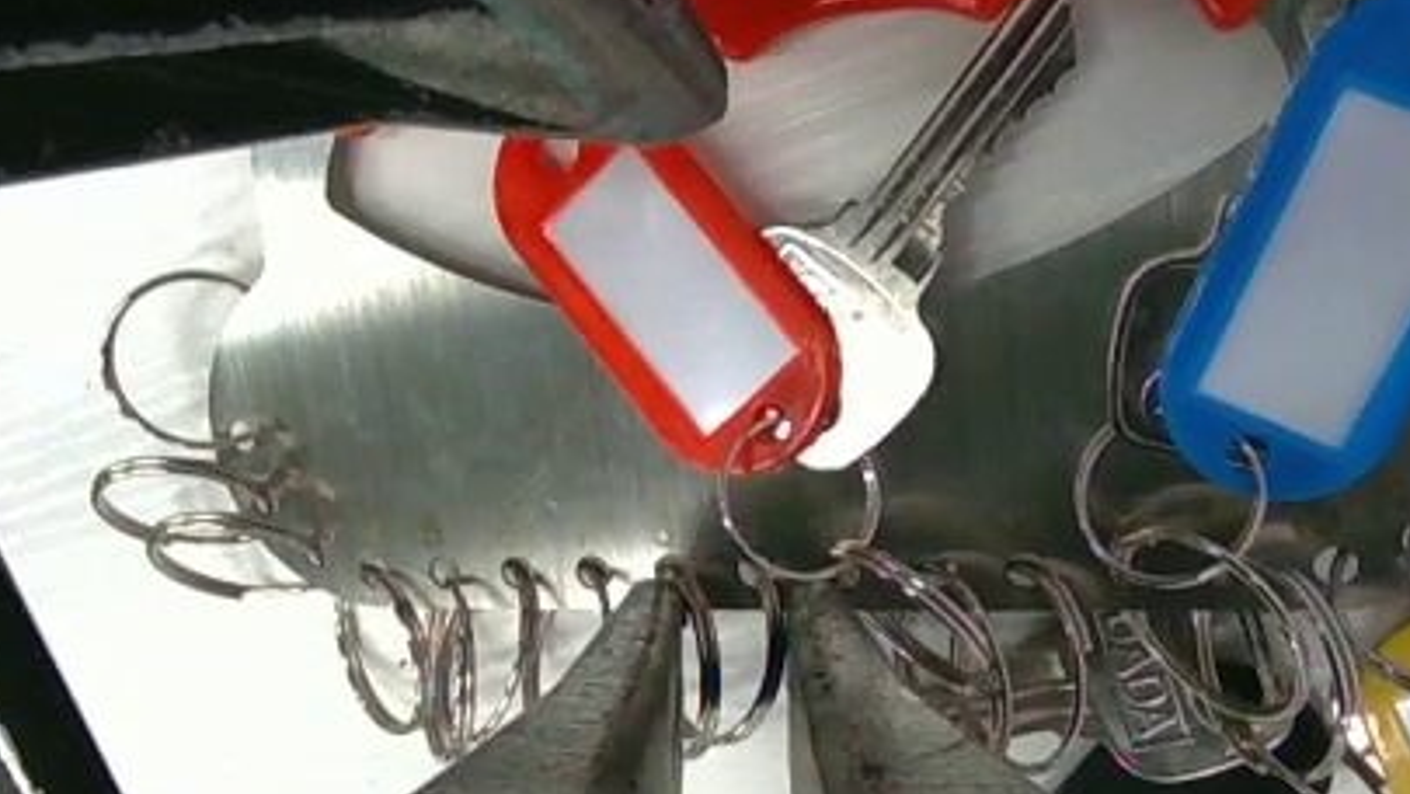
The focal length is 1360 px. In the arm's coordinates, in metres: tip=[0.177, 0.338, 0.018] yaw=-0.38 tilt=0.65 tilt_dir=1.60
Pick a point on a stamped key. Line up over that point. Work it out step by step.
Stamped key: pixel (865, 262)
Going straight down, the gripper lands at: (755, 578)
Error right in the image ≈ 0.012 m
Error up in the image ≈ 0.037 m
Image right, in the arm's axes = (cos(yaw), sin(yaw)) = (cos(-0.38), sin(-0.38)) = (0.929, -0.371)
Image up, in the arm's axes = (-sin(yaw), cos(yaw)) = (0.371, 0.929)
Move = error right · image right + error up · image up = 0.012 · (0.929, -0.371) + 0.037 · (0.371, 0.929) = (0.025, 0.030) m
New position = tip + move = (0.177, 0.338) + (0.025, 0.030) = (0.202, 0.368) m
Length of the move = √(0.025² + 0.030²) = 0.039 m
Already lined up (within 0.02 m)? 0.039 ≥ 0.02, so no
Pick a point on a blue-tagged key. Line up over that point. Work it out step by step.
Blue-tagged key: pixel (1303, 349)
Going straight down, the gripper lands at: (755, 578)
Error right in the image ≈ 0.055 m
Error up in the image ≈ 0.033 m
Image right, in the arm's axes = (cos(yaw), sin(yaw)) = (cos(-0.38), sin(-0.38)) = (0.929, -0.371)
Image up, in the arm's axes = (-sin(yaw), cos(yaw)) = (0.371, 0.929)
Move = error right · image right + error up · image up = 0.055 · (0.929, -0.371) + 0.033 · (0.371, 0.929) = (0.063, 0.010) m
New position = tip + move = (0.177, 0.338) + (0.063, 0.010) = (0.240, 0.348) m
Length of the move = √(0.063² + 0.010²) = 0.064 m
Already lined up (within 0.02 m)? 0.064 ≥ 0.02, so no
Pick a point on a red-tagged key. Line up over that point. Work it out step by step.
Red-tagged key: pixel (638, 245)
Going straight down, the gripper lands at: (755, 578)
Error right in the image ≈ -0.012 m
Error up in the image ≈ 0.038 m
Image right, in the arm's axes = (cos(yaw), sin(yaw)) = (cos(-0.38), sin(-0.38)) = (0.929, -0.371)
Image up, in the arm's axes = (-sin(yaw), cos(yaw)) = (0.371, 0.929)
Move = error right · image right + error up · image up = -0.012 · (0.929, -0.371) + 0.038 · (0.371, 0.929) = (0.003, 0.040) m
New position = tip + move = (0.177, 0.338) + (0.003, 0.040) = (0.180, 0.378) m
Length of the move = √(0.003² + 0.040²) = 0.040 m
Already lined up (within 0.02 m)? 0.040 ≥ 0.02, so no
